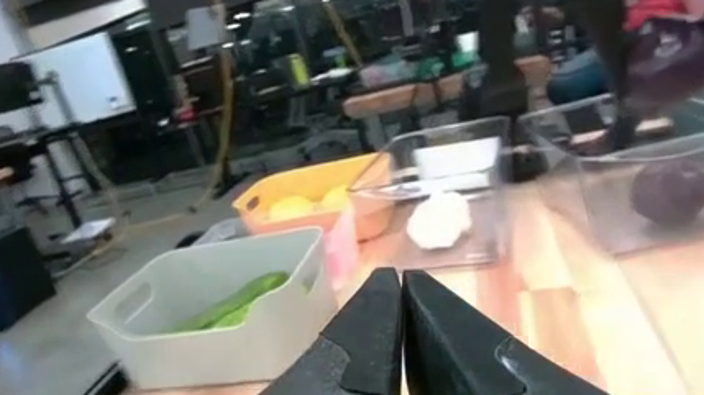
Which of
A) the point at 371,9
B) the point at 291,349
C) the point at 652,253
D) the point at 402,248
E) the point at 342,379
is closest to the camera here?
the point at 342,379

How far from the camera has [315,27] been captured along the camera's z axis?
4.24m

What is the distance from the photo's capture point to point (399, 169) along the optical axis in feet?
2.44

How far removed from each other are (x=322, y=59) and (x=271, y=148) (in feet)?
2.85

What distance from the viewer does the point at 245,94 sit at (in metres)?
4.41

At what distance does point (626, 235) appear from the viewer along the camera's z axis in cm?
47.4

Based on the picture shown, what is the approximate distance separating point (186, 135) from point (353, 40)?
1710mm

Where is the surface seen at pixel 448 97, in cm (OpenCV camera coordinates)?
(36.2, -37.5, 200.4)

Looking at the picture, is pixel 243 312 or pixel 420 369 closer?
pixel 420 369

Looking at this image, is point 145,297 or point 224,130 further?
point 224,130

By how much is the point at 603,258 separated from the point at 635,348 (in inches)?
5.42

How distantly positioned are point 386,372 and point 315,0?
14.489ft

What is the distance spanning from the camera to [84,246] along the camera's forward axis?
3.99 m

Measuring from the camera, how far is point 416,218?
59.7 centimetres

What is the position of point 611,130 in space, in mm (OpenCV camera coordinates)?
(325, -84, 667)

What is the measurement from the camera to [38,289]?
3.32 meters

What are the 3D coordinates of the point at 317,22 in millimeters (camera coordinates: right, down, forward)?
(-276, -1392, 4230)

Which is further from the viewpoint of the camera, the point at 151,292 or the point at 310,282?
the point at 151,292

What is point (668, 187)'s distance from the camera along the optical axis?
0.45 metres

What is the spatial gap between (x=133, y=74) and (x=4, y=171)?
129.2cm

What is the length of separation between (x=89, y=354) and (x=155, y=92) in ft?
8.01

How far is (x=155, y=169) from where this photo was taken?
488.6 cm

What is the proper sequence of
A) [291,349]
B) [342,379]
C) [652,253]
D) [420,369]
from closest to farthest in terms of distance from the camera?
[342,379], [420,369], [291,349], [652,253]
